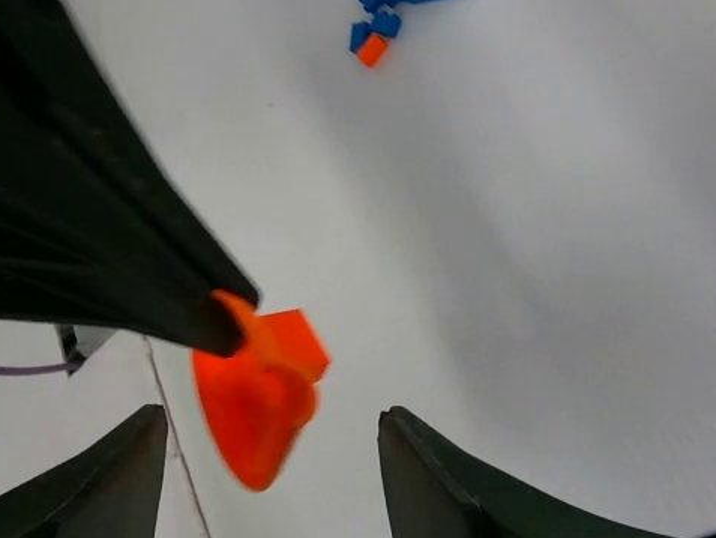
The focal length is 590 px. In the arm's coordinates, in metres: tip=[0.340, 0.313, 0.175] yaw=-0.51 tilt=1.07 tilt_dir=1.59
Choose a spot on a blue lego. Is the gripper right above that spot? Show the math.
Blue lego: pixel (386, 23)
Spot straight below the gripper: (271, 418)
Gap right in the picture ~ -0.077 m, after correcting for the viewing angle (in raw pixels, the point is right of the landing spot)
Gap up in the picture ~ 0.197 m
Picture right, in the arm's axes = (cos(yaw), sin(yaw)) = (cos(-0.51), sin(-0.51)) = (0.873, -0.488)
Picture up, in the arm's axes = (-sin(yaw), cos(yaw)) = (0.488, 0.873)
Move = gap right * picture right + gap up * picture up = -0.077 * (0.873, -0.488) + 0.197 * (0.488, 0.873) = (0.029, 0.210) m
Goal = tip + move = (0.340, 0.313) + (0.029, 0.210) = (0.369, 0.523) m
Distance to move = sqrt(0.029**2 + 0.210**2) = 0.212 m
Lined up (within 0.02 m)? 0.212 >= 0.02, so no
